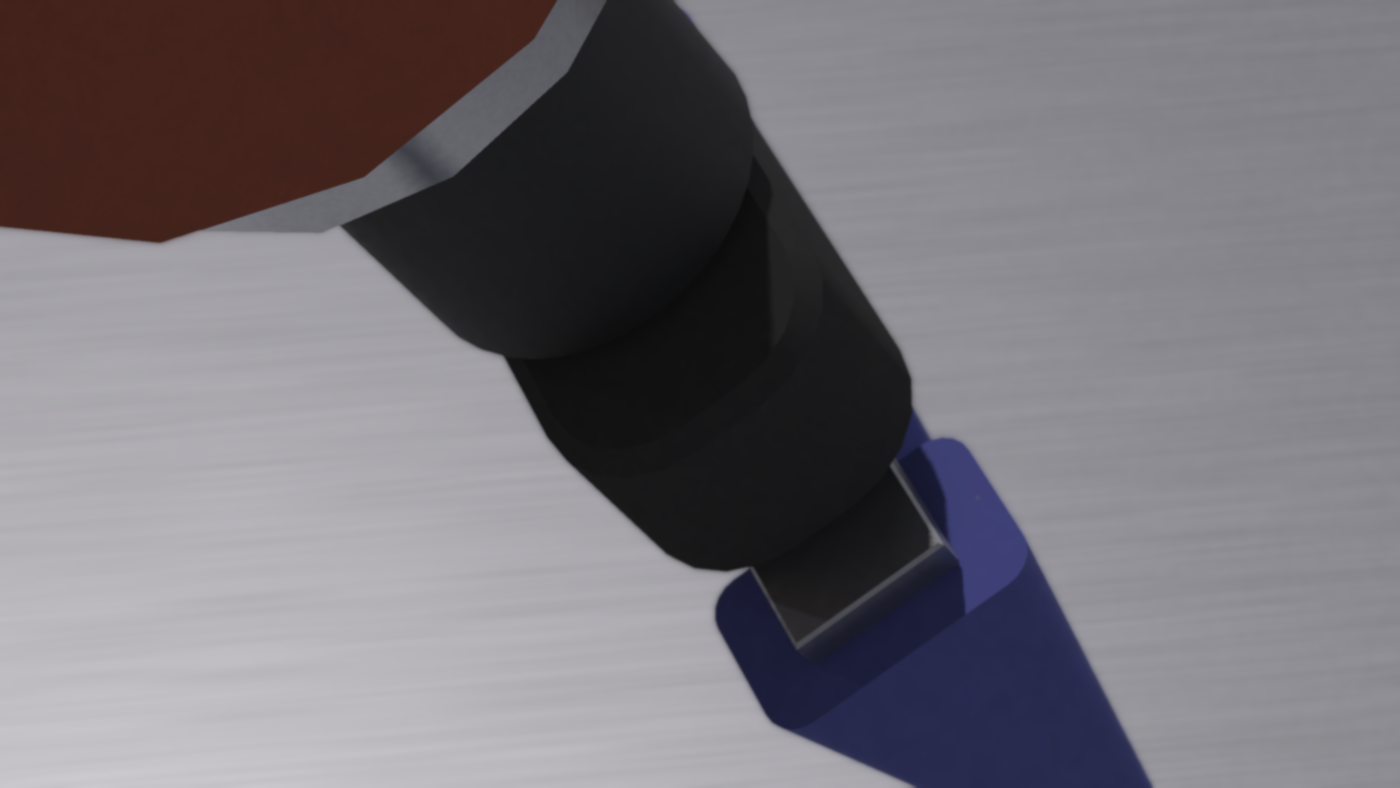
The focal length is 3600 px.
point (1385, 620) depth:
98.6 cm
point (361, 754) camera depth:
95.0 cm
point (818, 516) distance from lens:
45.1 cm
